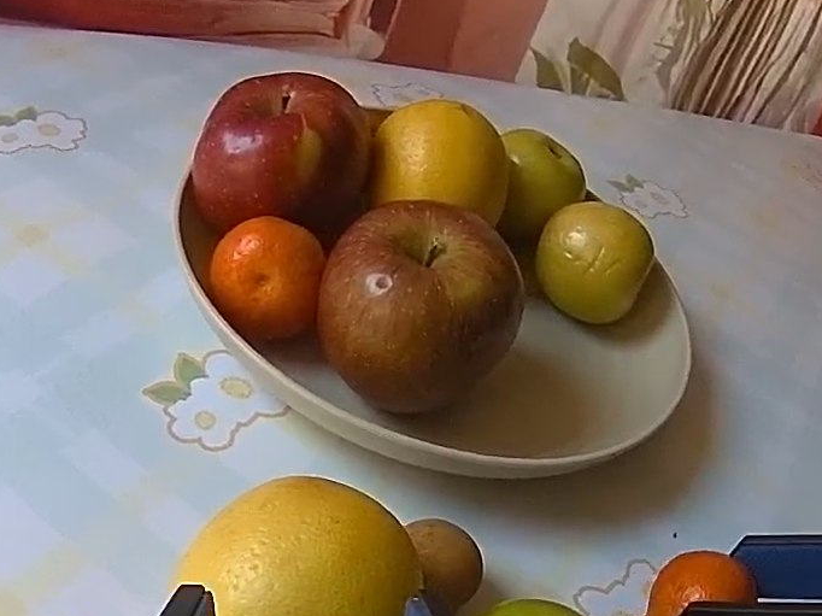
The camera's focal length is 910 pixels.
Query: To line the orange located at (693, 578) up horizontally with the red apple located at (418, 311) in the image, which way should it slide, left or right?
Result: left
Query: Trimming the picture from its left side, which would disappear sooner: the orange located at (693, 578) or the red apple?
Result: the red apple
